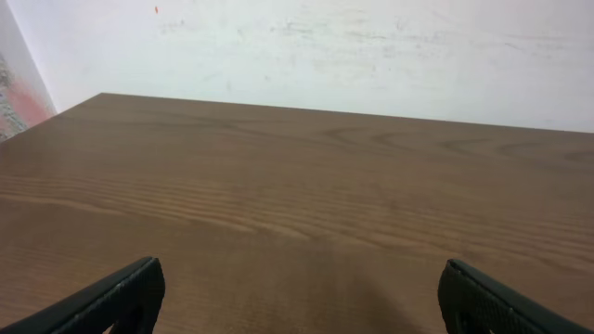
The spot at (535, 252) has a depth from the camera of 0.320 meters.
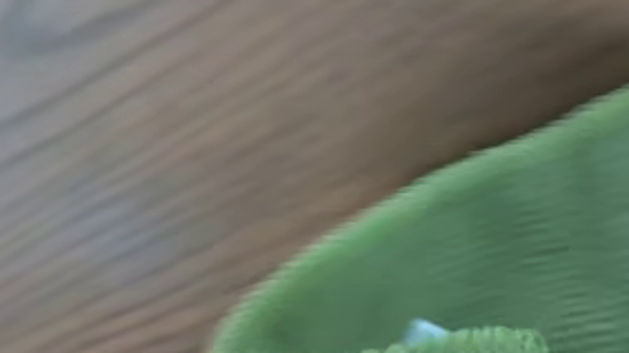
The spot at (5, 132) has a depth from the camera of 0.253 meters.
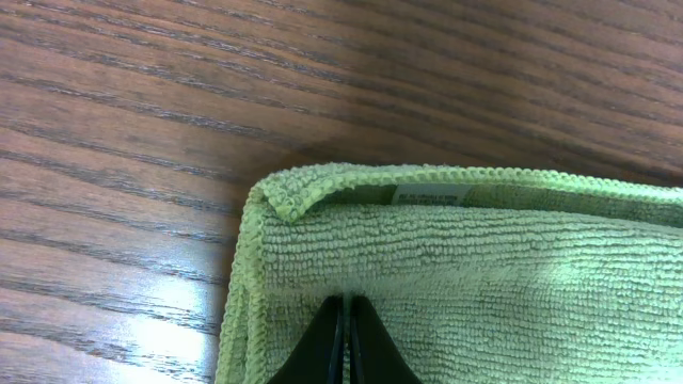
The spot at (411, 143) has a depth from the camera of 0.101 meters.
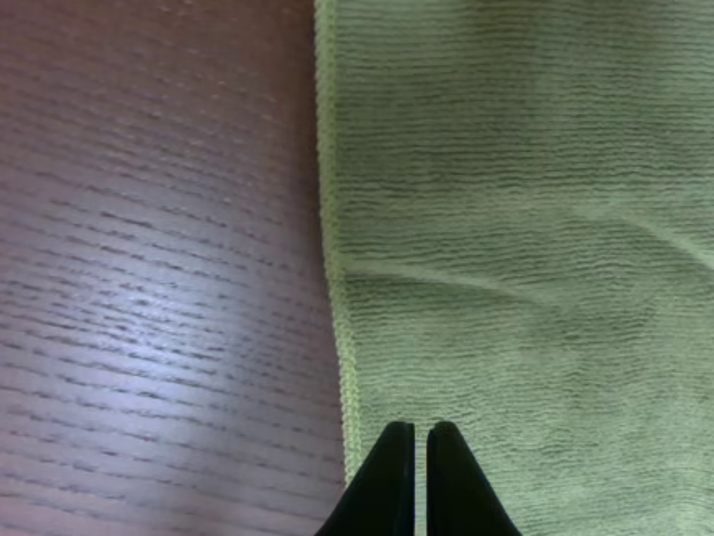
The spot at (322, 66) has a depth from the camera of 0.135 meters.
